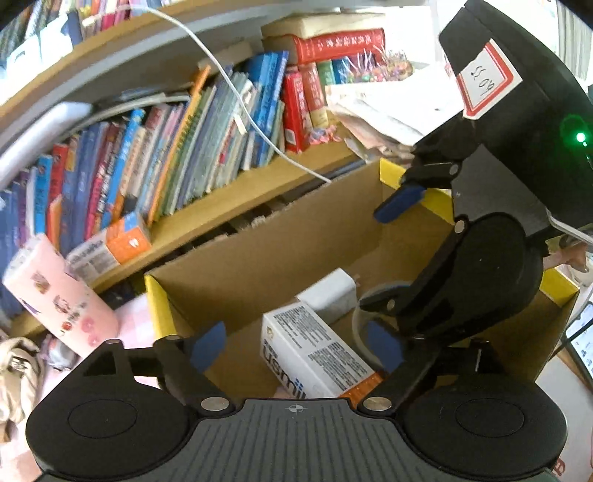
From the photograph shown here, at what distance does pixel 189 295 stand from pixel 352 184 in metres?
0.18

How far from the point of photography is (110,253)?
32.7 centimetres

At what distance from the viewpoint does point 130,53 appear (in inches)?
10.12

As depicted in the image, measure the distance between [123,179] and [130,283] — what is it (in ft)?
0.50

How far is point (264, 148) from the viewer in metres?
0.43

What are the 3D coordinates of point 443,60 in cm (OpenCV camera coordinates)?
(27.6, -37.1, 37.4)

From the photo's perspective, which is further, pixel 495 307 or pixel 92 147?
pixel 92 147

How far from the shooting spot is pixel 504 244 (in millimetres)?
92

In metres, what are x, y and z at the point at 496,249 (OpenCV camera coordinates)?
(0.084, -0.003, 0.096)

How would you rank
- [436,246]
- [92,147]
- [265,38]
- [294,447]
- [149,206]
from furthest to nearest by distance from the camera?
[265,38], [149,206], [92,147], [436,246], [294,447]

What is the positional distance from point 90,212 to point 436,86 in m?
0.63

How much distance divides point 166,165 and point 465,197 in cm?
36.9

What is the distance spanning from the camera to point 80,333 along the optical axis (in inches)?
9.86

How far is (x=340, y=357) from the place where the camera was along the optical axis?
0.622 feet

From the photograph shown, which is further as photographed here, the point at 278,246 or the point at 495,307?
the point at 278,246

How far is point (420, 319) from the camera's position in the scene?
0.413 ft

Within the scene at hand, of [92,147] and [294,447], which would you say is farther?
[92,147]

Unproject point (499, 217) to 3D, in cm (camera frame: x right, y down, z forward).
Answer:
(8.9, -1.7, 9.8)

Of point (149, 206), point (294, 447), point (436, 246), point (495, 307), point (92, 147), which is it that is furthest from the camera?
point (149, 206)

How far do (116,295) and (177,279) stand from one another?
22.0 centimetres

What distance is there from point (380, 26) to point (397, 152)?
1.135 feet

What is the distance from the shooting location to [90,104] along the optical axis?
28.0cm

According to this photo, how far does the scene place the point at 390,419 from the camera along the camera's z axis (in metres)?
0.05
